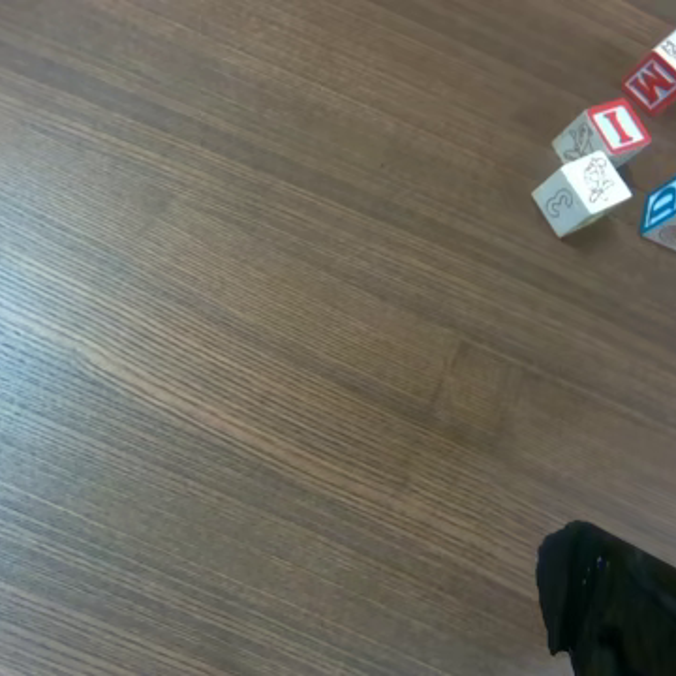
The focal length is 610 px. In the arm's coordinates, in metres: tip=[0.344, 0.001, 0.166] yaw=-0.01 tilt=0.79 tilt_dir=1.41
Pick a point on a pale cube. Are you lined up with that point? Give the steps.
Pale cube: at (584, 188)
Spot straight below the gripper: (196, 546)
Gap right in the image ≈ 0.190 m
Gap up in the image ≈ 0.176 m
Image right, in the arm's axes = (cos(yaw), sin(yaw)) = (cos(-0.01), sin(-0.01)) = (1.000, -0.010)
Image up, in the arm's axes = (-sin(yaw), cos(yaw)) = (0.010, 1.000)
Move = gap right * image right + gap up * image up = 0.190 * (1.000, -0.010) + 0.176 * (0.010, 1.000) = (0.192, 0.174) m
Target = tip + move = (0.344, 0.001) + (0.192, 0.174) = (0.536, 0.175) m
Length of the move = sqrt(0.192^2 + 0.174^2) = 0.259 m
Lined up (within 0.02 m)? 0.259 >= 0.02, so no
